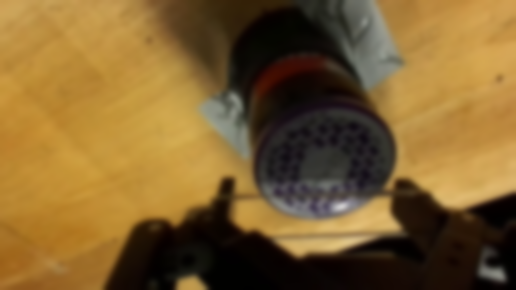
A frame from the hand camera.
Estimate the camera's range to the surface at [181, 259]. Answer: about 106mm
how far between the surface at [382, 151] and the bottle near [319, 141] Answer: about 32mm
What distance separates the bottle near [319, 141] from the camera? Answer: about 138mm
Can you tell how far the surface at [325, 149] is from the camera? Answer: about 141mm
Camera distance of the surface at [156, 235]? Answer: about 102mm
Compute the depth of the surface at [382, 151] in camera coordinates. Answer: about 142mm
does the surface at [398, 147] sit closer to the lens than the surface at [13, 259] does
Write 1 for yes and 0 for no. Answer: 1
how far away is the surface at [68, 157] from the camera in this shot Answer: about 297mm
